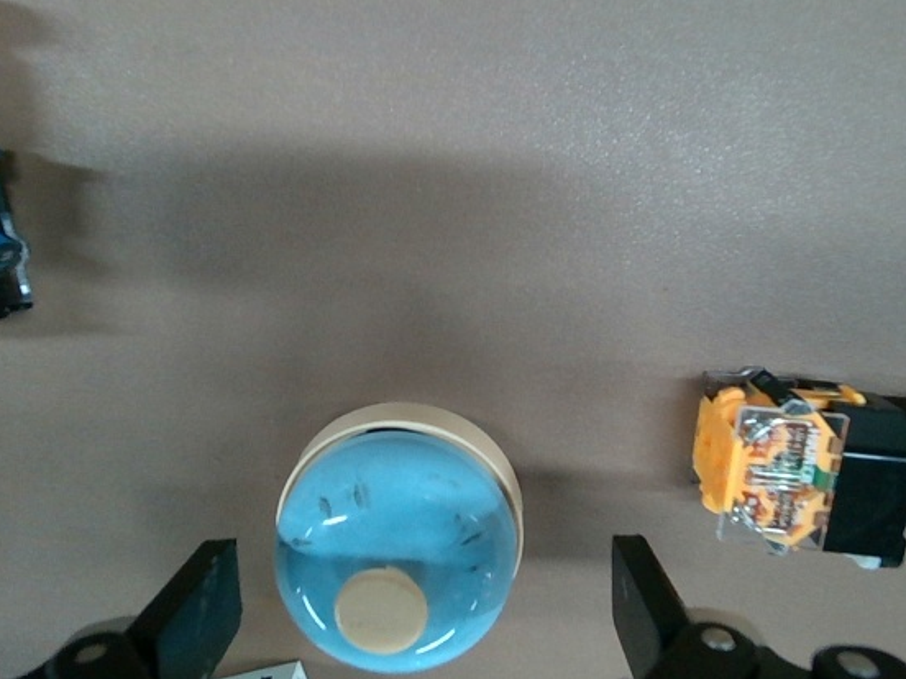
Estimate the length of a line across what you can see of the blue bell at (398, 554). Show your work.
Real size ≈ 6.2 cm
Edge pixels: (398, 402), (398, 673)
Size in pixels = 673 - 402 = 271 px
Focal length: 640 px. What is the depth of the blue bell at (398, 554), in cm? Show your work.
Distance from the camera = focal length · real size / size in pixels = 640 · 6.2 / 271 = 14.6 cm
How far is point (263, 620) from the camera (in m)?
0.181
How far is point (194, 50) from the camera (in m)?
0.149
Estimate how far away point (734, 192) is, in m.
0.153
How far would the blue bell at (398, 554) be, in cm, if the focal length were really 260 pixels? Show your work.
Distance from the camera = focal length · real size / size in pixels = 260 · 6.2 / 271 = 5.9 cm
